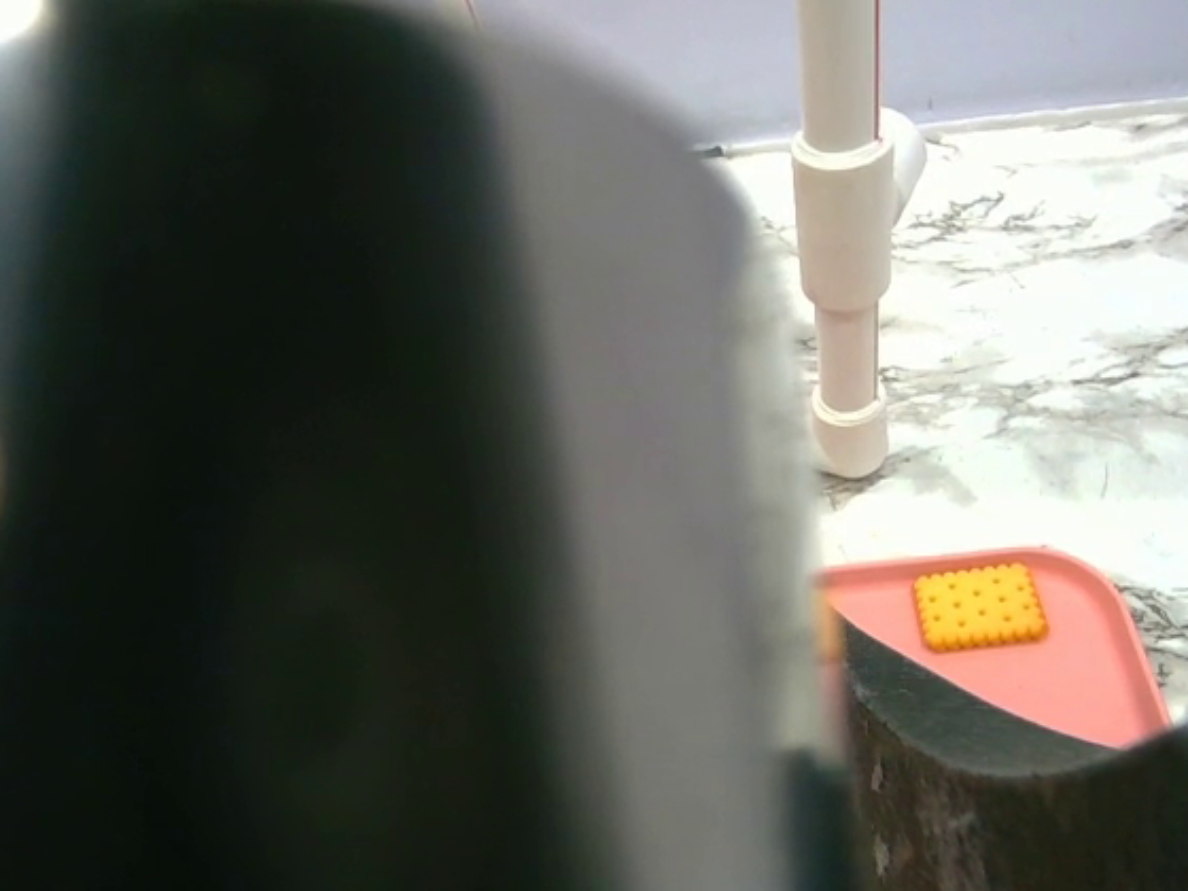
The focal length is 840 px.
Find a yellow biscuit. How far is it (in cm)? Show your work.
Pixel: (989, 607)
Opposite edges: (920, 616), (1037, 600)
Size in pixels = √((1037 − 920)² + (616 − 600)²) = 118 px
Physical size ≈ 4.6 cm
Distance from the camera = focal length × physical size ÷ size in pixels = 840 × 4.6 ÷ 118 = 32.7 cm
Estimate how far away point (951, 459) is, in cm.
39.7
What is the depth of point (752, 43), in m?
0.572
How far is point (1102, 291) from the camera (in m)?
0.441
